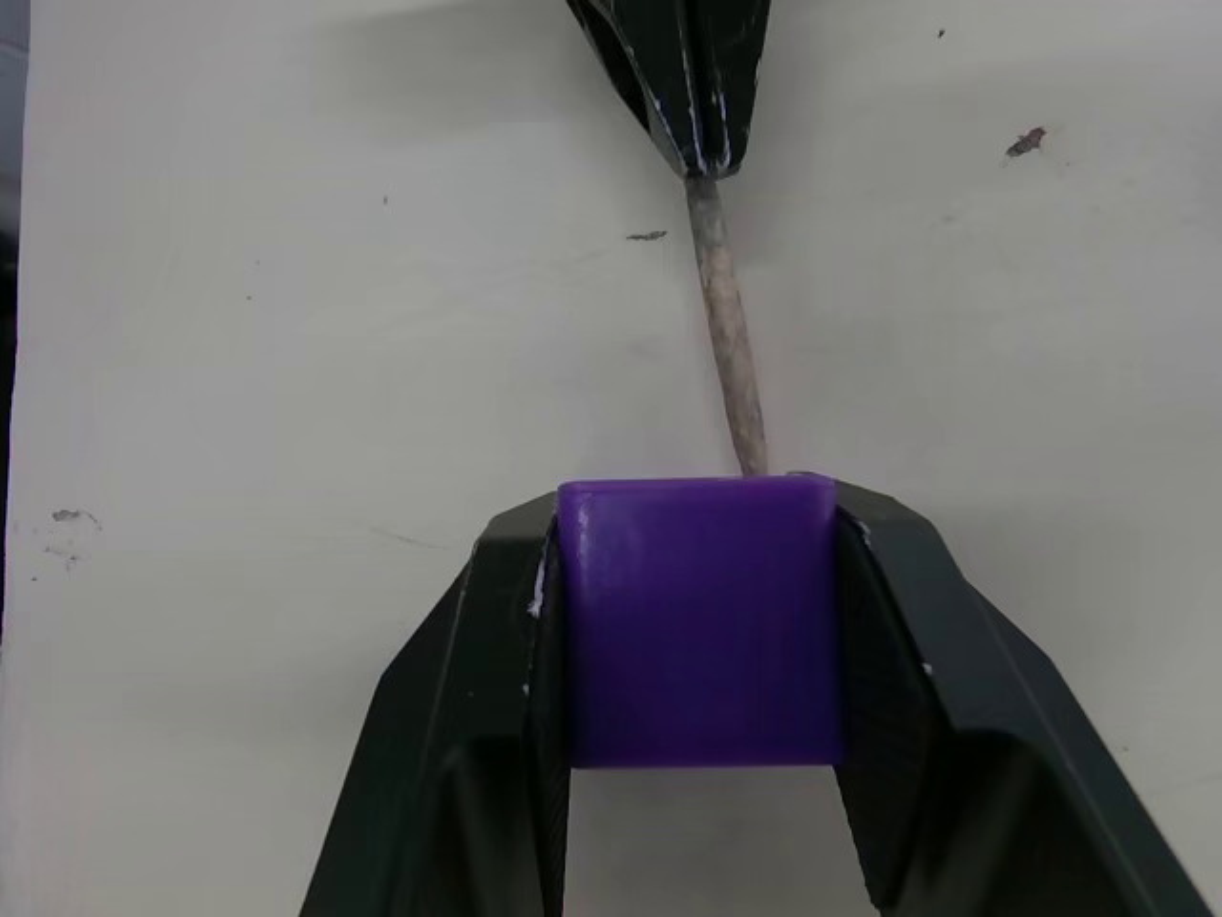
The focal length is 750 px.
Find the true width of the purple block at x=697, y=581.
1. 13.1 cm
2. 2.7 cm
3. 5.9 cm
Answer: 2
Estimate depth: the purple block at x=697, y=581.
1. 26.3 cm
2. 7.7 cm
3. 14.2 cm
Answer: 2
